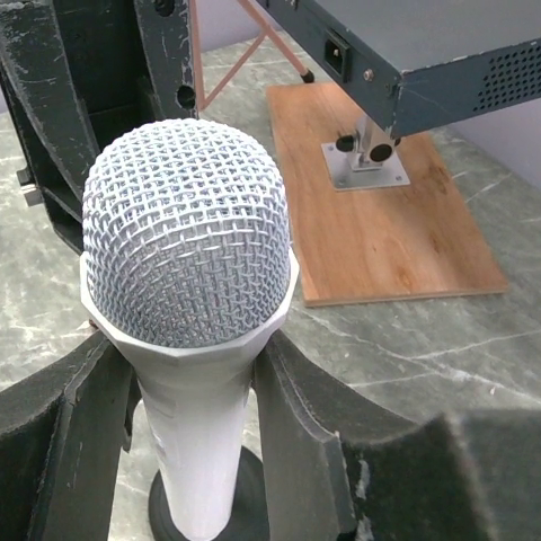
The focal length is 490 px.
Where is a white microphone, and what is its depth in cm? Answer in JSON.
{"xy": [187, 259], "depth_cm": 9.1}
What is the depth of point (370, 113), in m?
0.302
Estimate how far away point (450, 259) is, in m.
0.557
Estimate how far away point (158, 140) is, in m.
0.097
